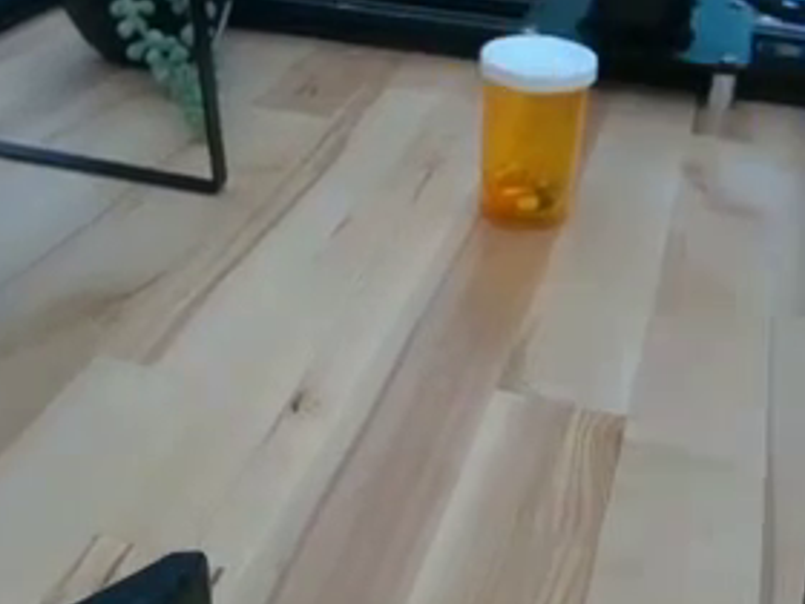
<question>Quick question, how long is the wide orange medicine bottle at (539, 70)?</question>
<answer>around 7.5 cm</answer>
<question>narrower than 5 cm, the wide orange medicine bottle at (539, 70)? Write 1 for yes and 0 for no.</question>
<answer>1</answer>
